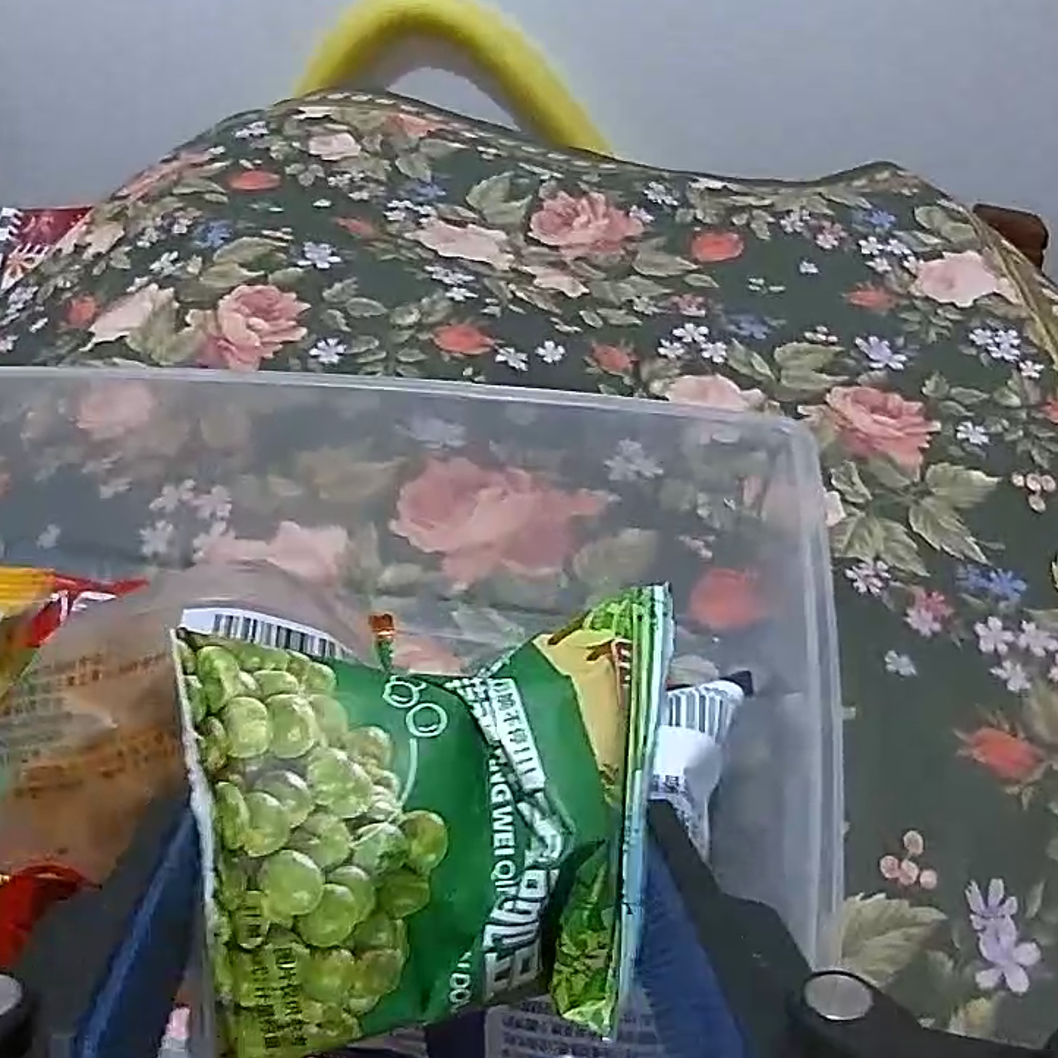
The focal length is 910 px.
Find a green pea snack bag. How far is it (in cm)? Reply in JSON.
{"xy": [418, 850], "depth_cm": 11.1}
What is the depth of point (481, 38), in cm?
113.9
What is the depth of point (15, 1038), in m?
0.069
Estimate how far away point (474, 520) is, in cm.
23.5
